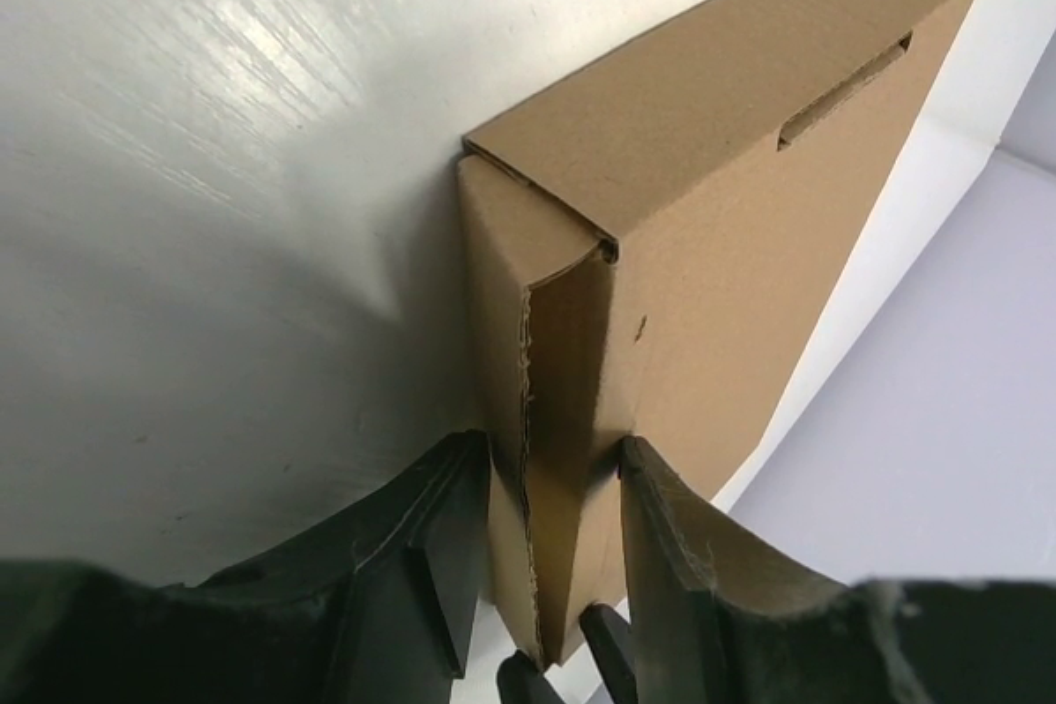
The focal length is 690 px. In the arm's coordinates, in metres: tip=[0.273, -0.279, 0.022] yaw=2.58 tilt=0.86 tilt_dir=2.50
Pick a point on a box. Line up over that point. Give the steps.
Box: pixel (741, 203)
Spot straight below the gripper: (550, 443)
Error right in the image ~ 0.035 m
Error up in the image ~ 0.052 m
Image right, in the arm's axes = (cos(yaw), sin(yaw)) = (cos(2.58), sin(2.58)) = (-0.846, 0.533)
Image up, in the arm's axes = (-sin(yaw), cos(yaw)) = (-0.533, -0.846)
Move = error right * image right + error up * image up = 0.035 * (-0.846, 0.533) + 0.052 * (-0.533, -0.846) = (-0.057, -0.025) m
Goal = tip + move = (0.273, -0.279) + (-0.057, -0.025) = (0.216, -0.304) m
Distance to move = sqrt((-0.057)**2 + (-0.025)**2) = 0.062 m
Lined up before the move (within 0.02 m)? 0.062 >= 0.02, so no
